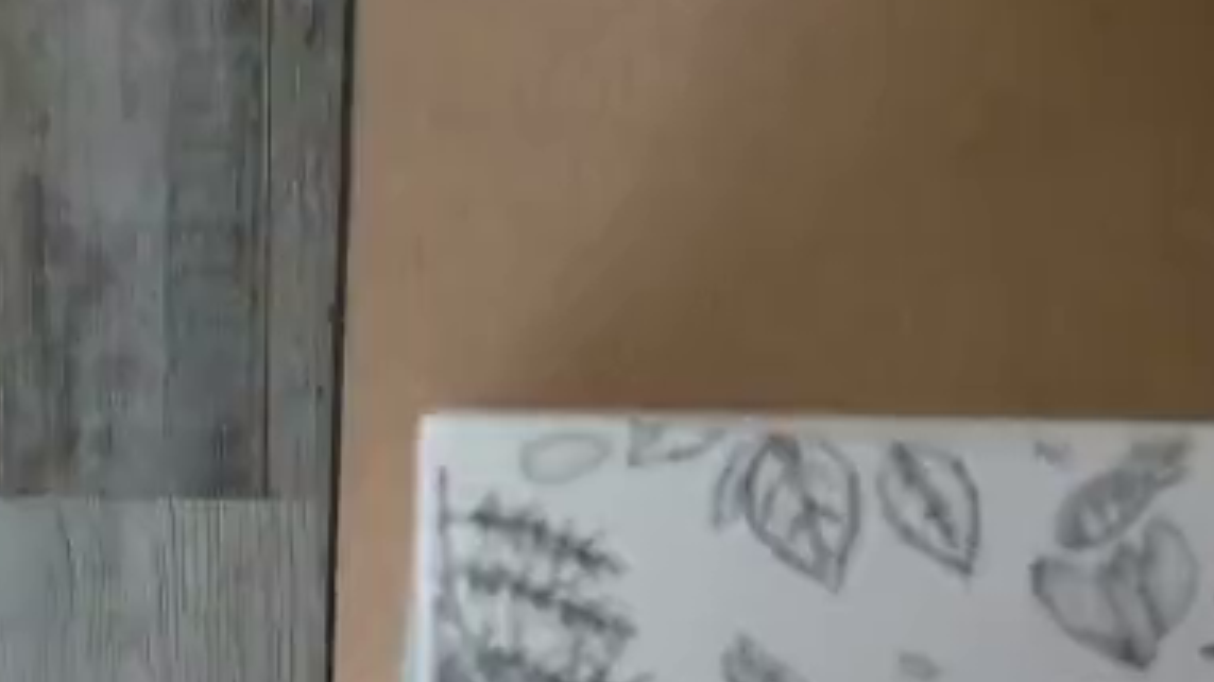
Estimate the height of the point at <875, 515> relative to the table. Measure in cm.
18.4 centimetres
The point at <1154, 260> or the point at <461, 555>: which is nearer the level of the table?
the point at <1154, 260>
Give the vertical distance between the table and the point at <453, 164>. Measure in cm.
0.0 centimetres
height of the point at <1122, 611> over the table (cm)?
18.5 centimetres
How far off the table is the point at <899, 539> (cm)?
18.5 centimetres
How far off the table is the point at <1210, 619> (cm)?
18.5 centimetres
